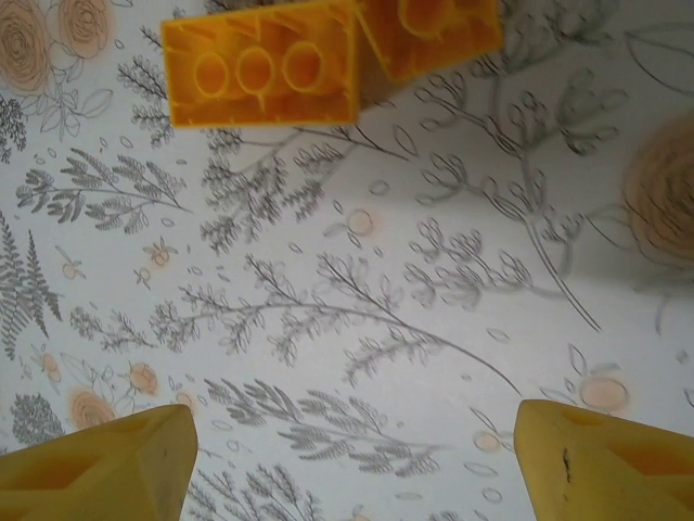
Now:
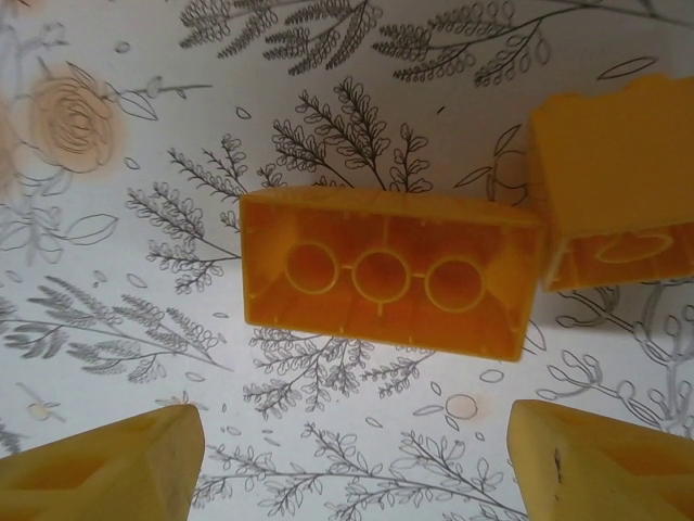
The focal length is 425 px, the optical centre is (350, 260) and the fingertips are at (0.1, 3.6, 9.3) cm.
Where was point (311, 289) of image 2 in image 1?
[212, 92]
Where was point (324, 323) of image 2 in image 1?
[221, 117]
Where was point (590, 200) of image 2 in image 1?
out of view
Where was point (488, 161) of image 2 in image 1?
out of view
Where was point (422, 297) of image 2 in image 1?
[283, 83]
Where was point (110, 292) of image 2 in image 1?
[110, 155]
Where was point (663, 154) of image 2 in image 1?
out of view
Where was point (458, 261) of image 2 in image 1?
[307, 50]
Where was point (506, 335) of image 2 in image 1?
[343, 102]
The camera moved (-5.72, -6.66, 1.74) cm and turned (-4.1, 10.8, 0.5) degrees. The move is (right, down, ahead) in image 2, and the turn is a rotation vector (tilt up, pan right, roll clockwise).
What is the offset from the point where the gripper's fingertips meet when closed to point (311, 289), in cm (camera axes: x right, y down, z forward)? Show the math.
Same point in image 1: (212, 92)
Lens distortion: small
Corrected for the turn = (212, 92) rotated by (4.1, -10.8, -0.5) degrees = (108, 41)
Parallax in y = 41 - 289 = -248 px
Pixels from centre = 41 - 260 = -219 px
Depth = (focal length * move down - pixels from centre * move ahead) / parallax = (425 * (-6.66) - (-219) * 1.74) / (-248) = (-2830.5 - (-381.06)) / (-248) = -2449.44 / (-248) = 9.9 cm
Right of the camera = (x - centre x) * depth / focal length = (311 - 350) * 9.9 / 425 = -0.9 cm
Down from the camera = (y - centre y) * depth / focal length = (289 - 260) * 9.9 / 425 = 0.7 cm
Offset = (right, down, depth) - fingertips = (-0.9, 0.7, 9.9) - (0.1, 3.6, 9.3) = (-1.0, -2.9, 0.6) cm
Between the fingers? no
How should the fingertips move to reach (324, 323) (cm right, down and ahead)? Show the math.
Same point in image 1: (221, 117)
Lens distortion: small
Corrected for the turn = (221, 117) rotated by (4.1, -10.8, -0.5) degrees = (120, 70)
Parallax in y = 70 - 323 = -253 px
Pixels from centre = 70 - 260 = -190 px
Depth = (focal length * move down - pixels from centre * move ahead) / parallax = (425 * (-6.66) - (-190) * 1.74) / (-253) = (-2830.5 - (-330.6)) / (-253) = -2499.9 / (-253) = 9.9 cm
Right of the camera = (x - centre x) * depth / focal length = (324 - 350) * 9.9 / 425 = -0.6 cm
Down from the camera = (y - centre y) * depth / focal length = (323 - 260) * 9.9 / 425 = 1.5 cm
Offset = (right, down, depth) - fingertips = (-0.6, 1.5, 9.9) - (0.1, 3.6, 9.3) = (-0.7, -2.1, 0.6) cm
Between the fingers? maybe
